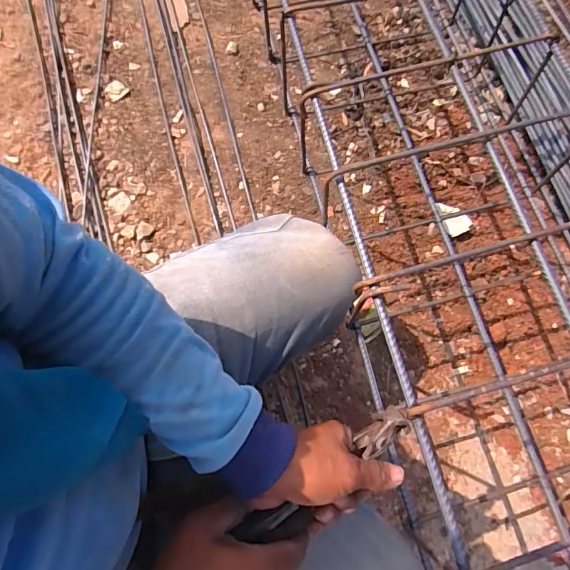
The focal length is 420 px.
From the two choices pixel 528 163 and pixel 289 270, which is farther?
pixel 528 163

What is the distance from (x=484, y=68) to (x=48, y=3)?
3.351 feet

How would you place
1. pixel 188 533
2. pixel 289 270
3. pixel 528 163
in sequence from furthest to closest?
1. pixel 528 163
2. pixel 289 270
3. pixel 188 533

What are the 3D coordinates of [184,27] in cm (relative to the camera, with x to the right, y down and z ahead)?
(-23.2, -59.6, 96.0)

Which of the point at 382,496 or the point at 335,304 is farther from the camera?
the point at 382,496

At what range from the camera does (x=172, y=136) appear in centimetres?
89.2

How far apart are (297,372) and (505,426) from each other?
371 mm

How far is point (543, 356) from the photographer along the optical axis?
2.435ft

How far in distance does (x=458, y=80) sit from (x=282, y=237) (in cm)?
66.4

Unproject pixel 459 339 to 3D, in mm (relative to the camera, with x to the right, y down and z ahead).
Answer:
(317, 97, 758)

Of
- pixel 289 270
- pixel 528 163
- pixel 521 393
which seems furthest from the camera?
pixel 528 163

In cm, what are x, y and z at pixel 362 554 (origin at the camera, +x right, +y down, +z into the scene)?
(8.6, 29.4, 48.3)

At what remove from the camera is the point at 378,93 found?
0.88 meters

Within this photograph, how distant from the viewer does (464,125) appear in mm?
864

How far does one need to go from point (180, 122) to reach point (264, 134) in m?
0.18

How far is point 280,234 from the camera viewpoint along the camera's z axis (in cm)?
53.8

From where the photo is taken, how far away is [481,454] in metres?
0.72

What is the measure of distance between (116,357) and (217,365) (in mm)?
79

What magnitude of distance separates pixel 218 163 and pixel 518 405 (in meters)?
0.73

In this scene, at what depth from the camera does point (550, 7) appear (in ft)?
3.10

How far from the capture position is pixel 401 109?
873 millimetres

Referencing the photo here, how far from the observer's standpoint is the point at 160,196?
85.8 centimetres

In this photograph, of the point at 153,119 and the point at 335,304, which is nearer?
the point at 335,304
